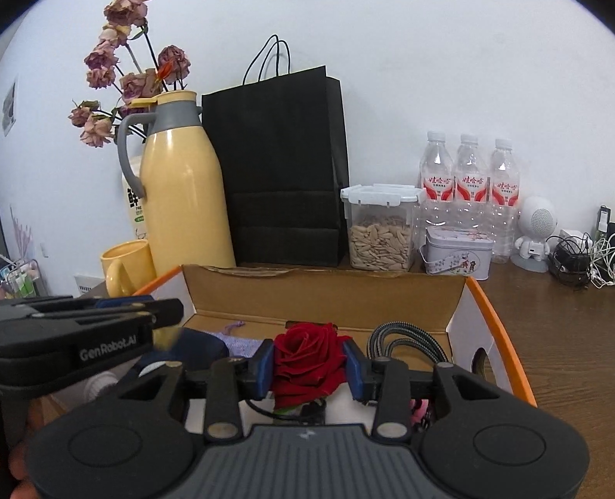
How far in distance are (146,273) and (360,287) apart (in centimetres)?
34.9

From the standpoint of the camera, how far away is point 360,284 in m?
0.279

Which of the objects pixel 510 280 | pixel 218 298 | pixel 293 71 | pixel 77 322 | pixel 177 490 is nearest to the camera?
pixel 177 490

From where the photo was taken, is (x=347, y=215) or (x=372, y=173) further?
(x=372, y=173)

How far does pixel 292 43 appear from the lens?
47.2 centimetres

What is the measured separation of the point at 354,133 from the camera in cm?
50.7

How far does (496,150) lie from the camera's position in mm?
415

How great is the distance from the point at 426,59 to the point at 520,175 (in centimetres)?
27.5

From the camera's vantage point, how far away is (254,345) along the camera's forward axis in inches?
10.60

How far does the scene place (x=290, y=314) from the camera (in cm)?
31.3

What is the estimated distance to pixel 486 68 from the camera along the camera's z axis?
0.377 m

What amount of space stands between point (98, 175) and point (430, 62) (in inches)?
38.58

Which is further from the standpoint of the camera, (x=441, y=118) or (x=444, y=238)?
(x=441, y=118)

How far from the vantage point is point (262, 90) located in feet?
1.403

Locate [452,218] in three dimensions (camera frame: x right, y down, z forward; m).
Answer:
(0.248, -0.058, 0.450)

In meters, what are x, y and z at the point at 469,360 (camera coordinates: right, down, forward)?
(0.134, 0.089, 0.198)

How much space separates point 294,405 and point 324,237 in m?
0.361

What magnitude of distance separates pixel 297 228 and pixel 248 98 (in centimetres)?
24.5

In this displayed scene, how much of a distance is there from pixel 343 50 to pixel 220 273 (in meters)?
0.461

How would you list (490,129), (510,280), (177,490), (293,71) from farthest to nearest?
(293,71)
(490,129)
(510,280)
(177,490)

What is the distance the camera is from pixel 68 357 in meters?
0.067

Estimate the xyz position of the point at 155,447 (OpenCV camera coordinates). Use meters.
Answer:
(-0.031, 0.039, 0.042)

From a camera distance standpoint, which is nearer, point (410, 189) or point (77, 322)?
point (77, 322)
